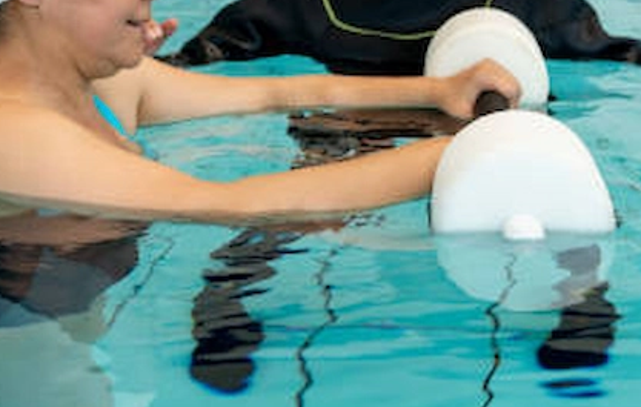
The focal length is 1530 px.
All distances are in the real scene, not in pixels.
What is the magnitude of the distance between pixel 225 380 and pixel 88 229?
1.49ft

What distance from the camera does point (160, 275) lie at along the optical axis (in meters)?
2.73

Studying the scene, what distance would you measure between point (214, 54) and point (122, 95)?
1.14 metres

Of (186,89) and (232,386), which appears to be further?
(186,89)

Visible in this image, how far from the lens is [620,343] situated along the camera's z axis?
2.48 meters

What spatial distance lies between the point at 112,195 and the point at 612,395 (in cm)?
86

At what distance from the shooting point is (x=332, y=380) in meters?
2.35

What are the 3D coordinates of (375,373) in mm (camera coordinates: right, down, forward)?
(84, 262, 2389)

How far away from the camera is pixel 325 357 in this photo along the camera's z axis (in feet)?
8.00

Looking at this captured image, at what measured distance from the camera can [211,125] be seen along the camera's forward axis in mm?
4036

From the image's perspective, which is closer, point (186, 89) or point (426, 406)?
point (426, 406)

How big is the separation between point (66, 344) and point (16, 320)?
12 cm

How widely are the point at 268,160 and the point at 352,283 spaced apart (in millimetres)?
1079

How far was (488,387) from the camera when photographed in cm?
233

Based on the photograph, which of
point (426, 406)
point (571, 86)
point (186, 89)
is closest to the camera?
point (426, 406)

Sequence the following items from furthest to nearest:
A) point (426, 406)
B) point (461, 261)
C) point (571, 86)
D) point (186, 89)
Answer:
1. point (571, 86)
2. point (186, 89)
3. point (461, 261)
4. point (426, 406)

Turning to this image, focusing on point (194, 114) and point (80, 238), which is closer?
point (80, 238)

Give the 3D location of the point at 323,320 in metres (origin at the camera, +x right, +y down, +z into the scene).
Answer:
(0.00, 0.20, 2.59)

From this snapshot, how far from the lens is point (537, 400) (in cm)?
228

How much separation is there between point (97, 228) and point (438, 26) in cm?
225

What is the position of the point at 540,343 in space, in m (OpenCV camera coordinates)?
(0.35, 0.22, 2.47)

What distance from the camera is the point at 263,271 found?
276 cm

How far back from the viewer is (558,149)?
2.68 meters
